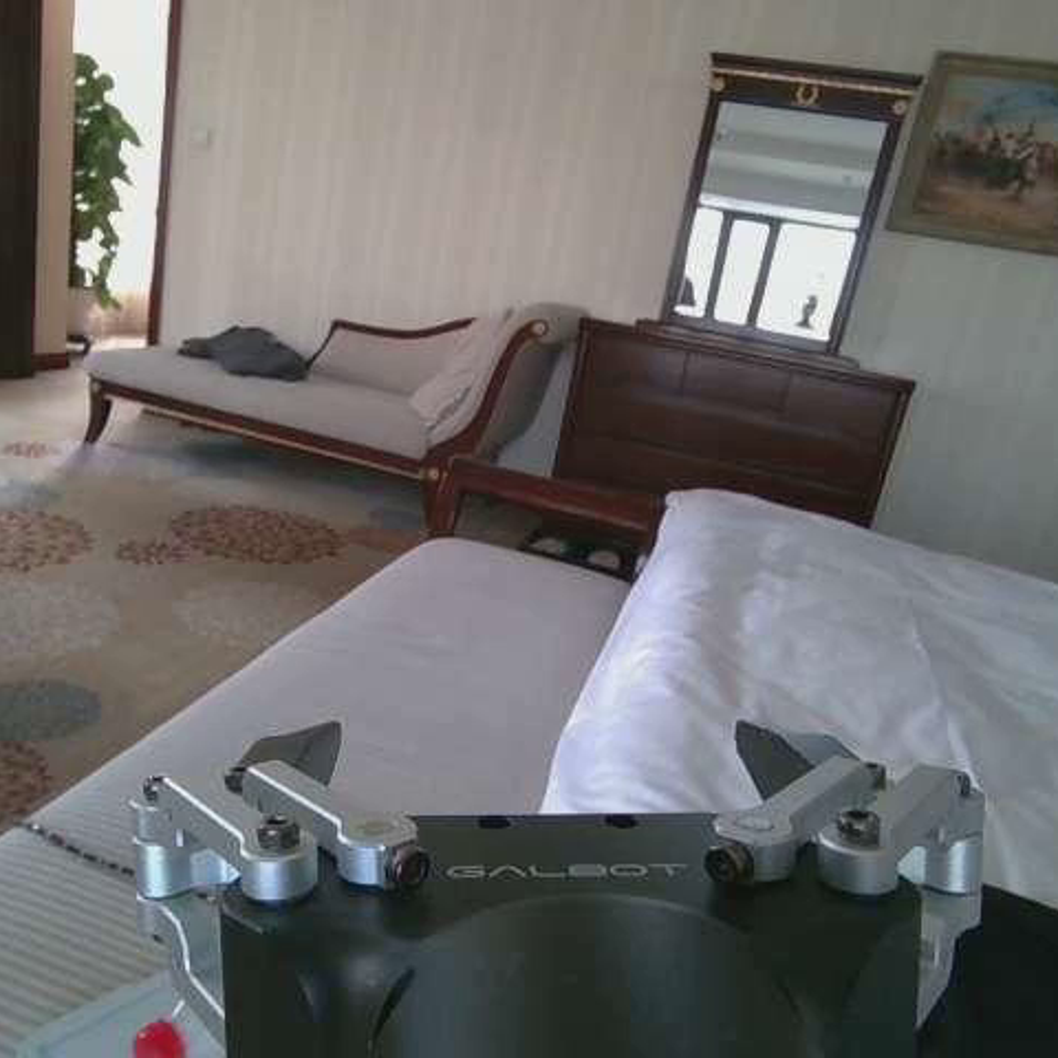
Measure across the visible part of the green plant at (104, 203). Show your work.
True size ≈ 127.8 cm
Edge pixels: (102, 305), (108, 73)
Size in pixels = √((108 - 102)² + (305 - 73)²) = 232 px
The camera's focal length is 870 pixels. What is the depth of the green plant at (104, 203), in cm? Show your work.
Distance = focal length × true size / size in pixels = 870 × 127.8 / 232 = 479.2 cm
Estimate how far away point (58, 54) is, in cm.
419.5
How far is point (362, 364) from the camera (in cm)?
375.8
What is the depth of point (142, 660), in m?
1.934
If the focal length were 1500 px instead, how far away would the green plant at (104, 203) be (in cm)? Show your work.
Distance = focal length × true size / size in pixels = 1500 × 127.8 / 232 = 826.3 cm
